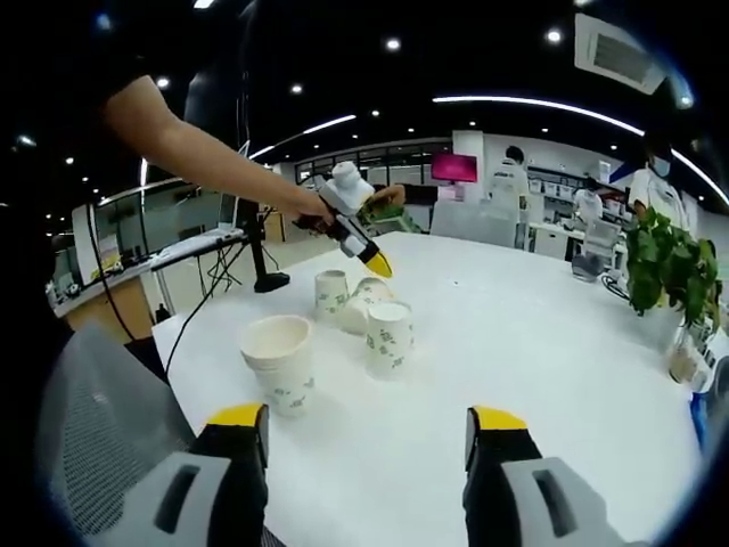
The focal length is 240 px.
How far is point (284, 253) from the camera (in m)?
3.993
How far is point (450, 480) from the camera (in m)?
0.156
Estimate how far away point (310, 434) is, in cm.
21.4
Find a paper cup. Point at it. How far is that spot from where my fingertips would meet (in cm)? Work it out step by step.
Where the fingertips would meet: pixel (385, 390), depth ≈ 12.8 cm
Paper cup: pixel (370, 291), depth ≈ 39.2 cm
Forward = object depth - fingertip depth = 39.2 - 12.8 = 26.4 cm
Right of the fingertips ≈ -0.2 cm
Down from the fingertips ≈ -5.8 cm
Distance = sqrt(forward^2 + right^2 + down^2) = sqrt(26.4^2 + (-0.2)^2 + (-5.8)^2) = 27.0 cm
